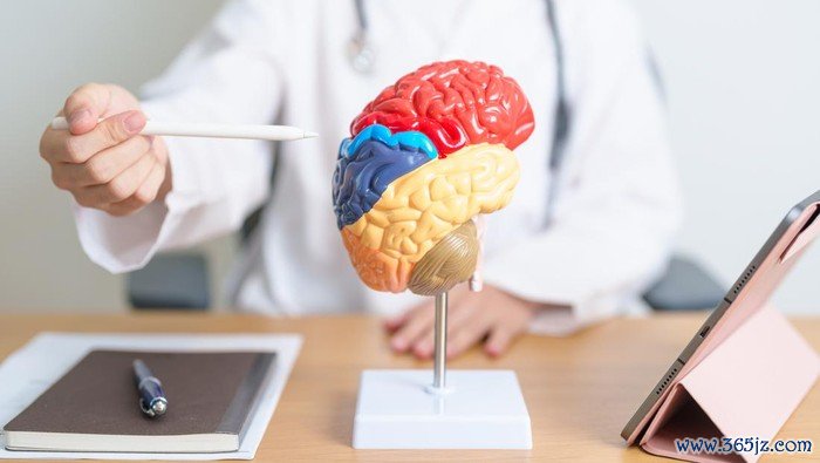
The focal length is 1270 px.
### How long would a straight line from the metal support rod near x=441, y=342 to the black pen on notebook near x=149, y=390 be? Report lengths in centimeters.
19.0

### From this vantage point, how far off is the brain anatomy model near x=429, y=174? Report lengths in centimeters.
74.7

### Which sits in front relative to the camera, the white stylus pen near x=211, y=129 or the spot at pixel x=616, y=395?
white stylus pen near x=211, y=129

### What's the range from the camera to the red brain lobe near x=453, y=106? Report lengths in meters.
0.758

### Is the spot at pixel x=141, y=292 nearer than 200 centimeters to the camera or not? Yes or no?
yes

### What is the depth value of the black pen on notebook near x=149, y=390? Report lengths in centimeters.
81.0

